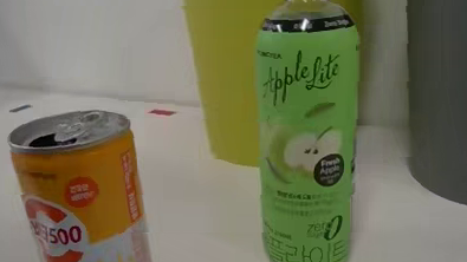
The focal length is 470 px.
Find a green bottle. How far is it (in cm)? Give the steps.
Pixel: (305, 135)
Endpoints: (258, 109), (357, 109)
Span in pixels = 357 - 258 = 99 px
Real span ≈ 6.0 cm
Distance = focal length × real span / span in pixels = 470 × 6.0 / 99 = 28.5 cm
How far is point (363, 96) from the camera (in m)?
0.588
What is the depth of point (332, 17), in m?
0.261
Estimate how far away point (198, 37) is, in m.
0.468
